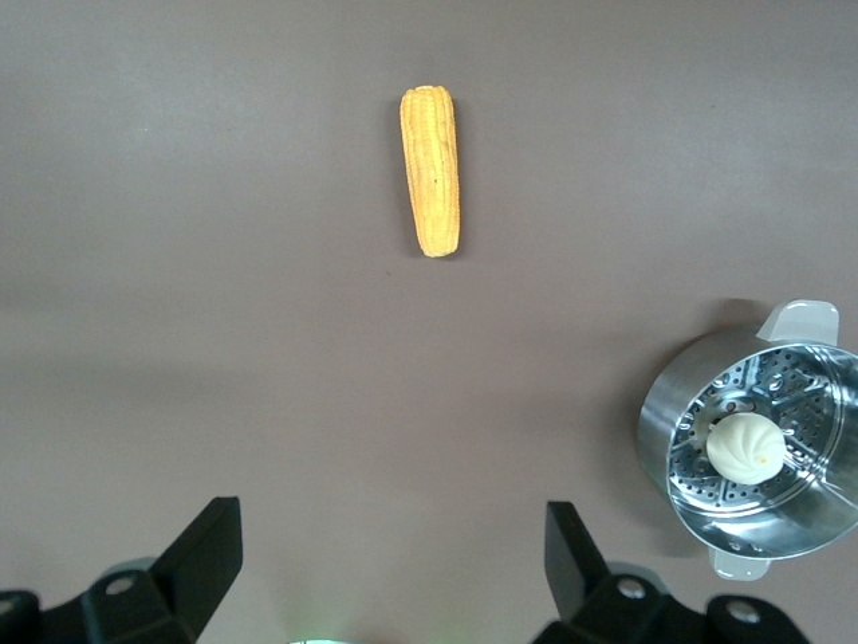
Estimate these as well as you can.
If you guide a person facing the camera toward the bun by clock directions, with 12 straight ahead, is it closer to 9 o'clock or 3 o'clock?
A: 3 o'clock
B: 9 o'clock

B

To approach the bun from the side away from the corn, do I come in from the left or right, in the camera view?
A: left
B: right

B

